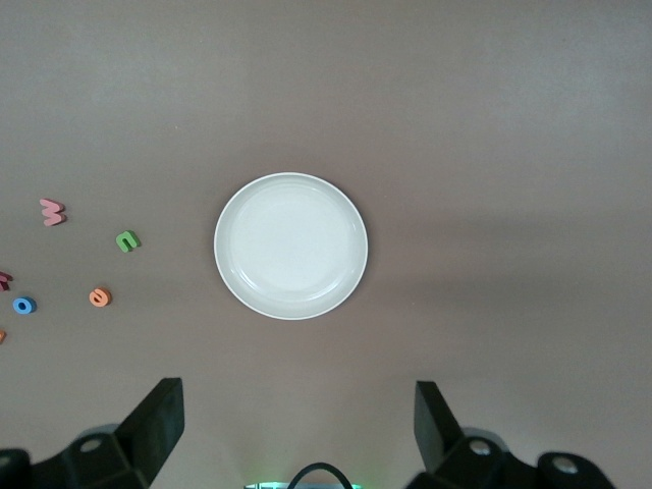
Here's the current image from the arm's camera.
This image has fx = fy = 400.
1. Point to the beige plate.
289,247
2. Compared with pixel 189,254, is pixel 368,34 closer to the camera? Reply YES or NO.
YES
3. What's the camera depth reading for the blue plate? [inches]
not visible
